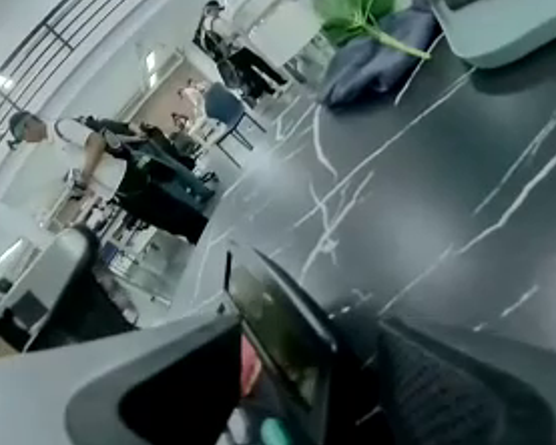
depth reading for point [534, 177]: 9.8 cm
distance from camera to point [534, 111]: 11.1 cm
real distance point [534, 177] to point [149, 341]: 14.6 cm
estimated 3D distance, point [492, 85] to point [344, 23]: 25.7 cm
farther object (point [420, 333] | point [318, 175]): Point [318, 175]
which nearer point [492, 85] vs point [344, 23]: Point [492, 85]
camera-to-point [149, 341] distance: 7.4 cm
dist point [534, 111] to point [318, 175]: 16.7 cm
